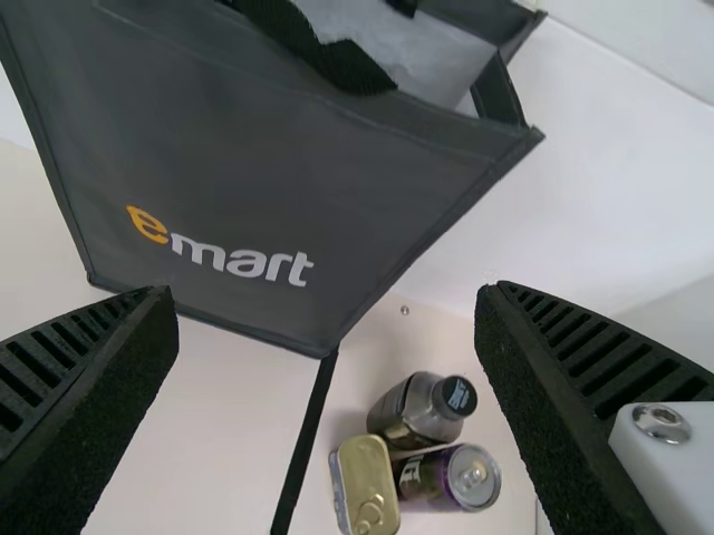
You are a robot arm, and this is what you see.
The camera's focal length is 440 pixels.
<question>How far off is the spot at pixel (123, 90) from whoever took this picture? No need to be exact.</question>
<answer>It's 23 cm away.</answer>
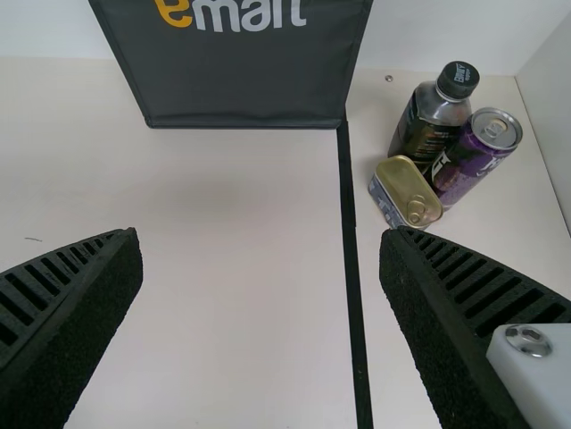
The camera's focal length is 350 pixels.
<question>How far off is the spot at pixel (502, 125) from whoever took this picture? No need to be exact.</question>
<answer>It's 36 cm away.</answer>
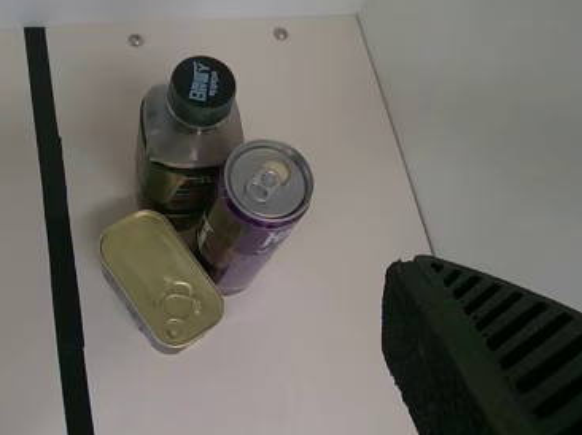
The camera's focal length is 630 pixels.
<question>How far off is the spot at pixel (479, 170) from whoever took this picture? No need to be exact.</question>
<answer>It's 50 cm away.</answer>
